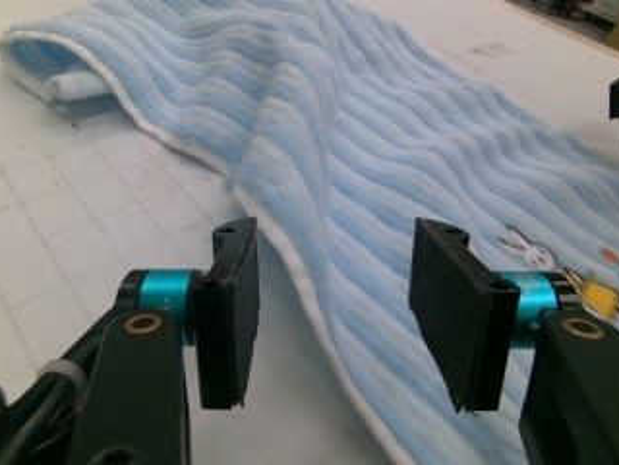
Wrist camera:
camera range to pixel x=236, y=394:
7.6 cm.
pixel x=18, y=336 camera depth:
13.0 cm.
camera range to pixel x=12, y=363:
12.4 cm.
